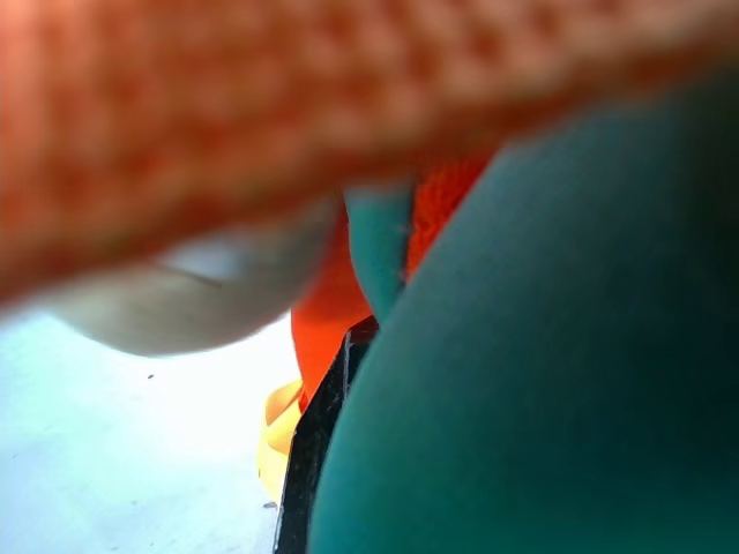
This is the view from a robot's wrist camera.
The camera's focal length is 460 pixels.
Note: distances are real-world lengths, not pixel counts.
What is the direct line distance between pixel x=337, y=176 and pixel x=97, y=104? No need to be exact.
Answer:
3 centimetres.
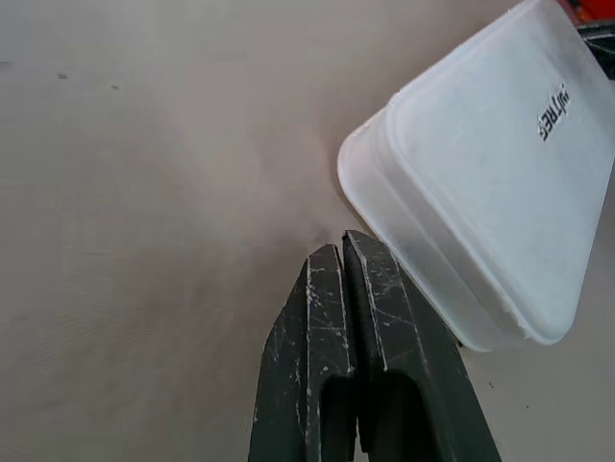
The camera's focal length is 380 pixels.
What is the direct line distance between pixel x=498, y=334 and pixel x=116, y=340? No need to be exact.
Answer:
10 centimetres.
